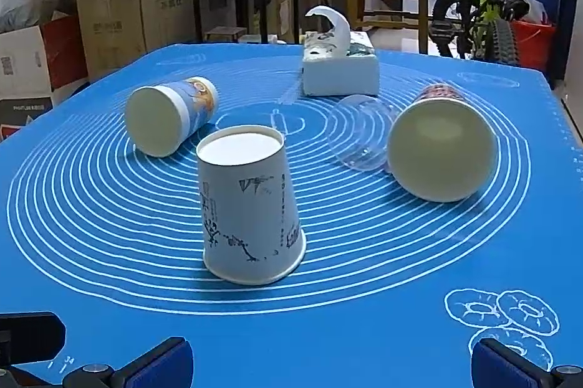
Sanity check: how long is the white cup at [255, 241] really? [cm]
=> Estimated 9.4 cm.
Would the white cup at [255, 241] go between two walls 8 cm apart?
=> Yes.
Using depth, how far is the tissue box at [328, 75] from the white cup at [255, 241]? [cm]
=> Around 31.2 cm, point to point.
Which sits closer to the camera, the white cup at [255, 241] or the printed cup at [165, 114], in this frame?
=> It looks like the white cup is nearer.
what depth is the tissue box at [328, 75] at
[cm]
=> About 50.6 cm.
